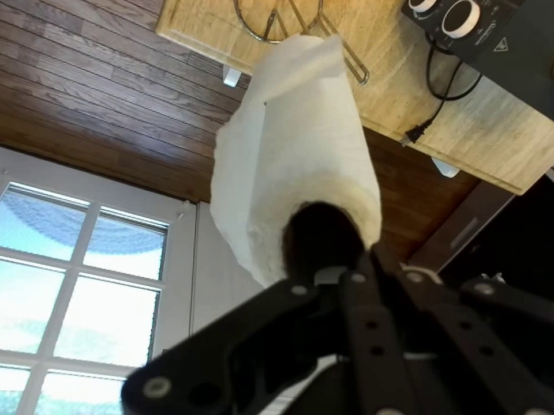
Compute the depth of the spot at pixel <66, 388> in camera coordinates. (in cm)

122.2 centimeters.

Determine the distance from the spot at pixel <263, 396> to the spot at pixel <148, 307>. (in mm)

1503 millimeters.

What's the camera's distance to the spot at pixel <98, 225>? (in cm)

168.9 centimeters.

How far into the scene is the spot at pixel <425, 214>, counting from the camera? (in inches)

86.9 inches.

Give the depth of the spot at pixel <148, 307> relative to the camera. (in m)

1.509 meters.

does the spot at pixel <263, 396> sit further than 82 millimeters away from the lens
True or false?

True.

